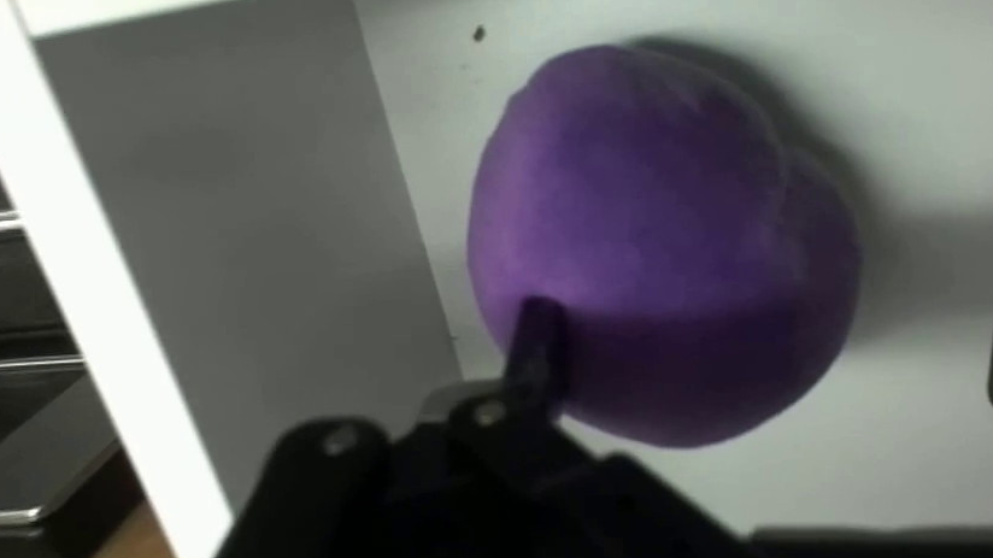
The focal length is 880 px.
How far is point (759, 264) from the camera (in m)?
0.15
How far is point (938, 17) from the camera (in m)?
0.18
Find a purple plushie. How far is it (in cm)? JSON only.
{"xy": [654, 217], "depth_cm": 14.5}
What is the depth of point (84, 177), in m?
0.12
